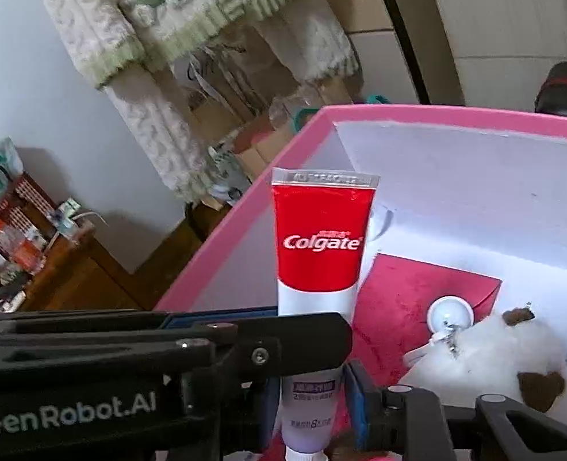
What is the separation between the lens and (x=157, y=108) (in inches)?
33.07

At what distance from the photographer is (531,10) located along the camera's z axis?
24.02 inches

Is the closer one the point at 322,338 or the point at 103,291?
the point at 322,338

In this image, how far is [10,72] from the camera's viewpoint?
1.054 meters

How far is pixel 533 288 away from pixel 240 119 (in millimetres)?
1283

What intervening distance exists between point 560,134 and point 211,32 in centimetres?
73.9

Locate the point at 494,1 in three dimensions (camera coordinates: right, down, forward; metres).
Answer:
(0.381, -0.439, 0.645)

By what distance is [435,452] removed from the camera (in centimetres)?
6.2

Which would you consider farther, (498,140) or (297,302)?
(498,140)

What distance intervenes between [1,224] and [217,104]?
2.548 ft

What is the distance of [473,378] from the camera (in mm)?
144

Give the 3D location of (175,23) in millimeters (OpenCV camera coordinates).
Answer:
(-208, -398, 732)

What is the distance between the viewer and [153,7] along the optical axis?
706 mm

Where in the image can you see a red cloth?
(423, 294)

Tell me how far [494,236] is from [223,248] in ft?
0.534

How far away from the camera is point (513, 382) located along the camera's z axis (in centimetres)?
13.6

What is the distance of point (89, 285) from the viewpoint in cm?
103.0

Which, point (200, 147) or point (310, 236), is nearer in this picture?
point (310, 236)
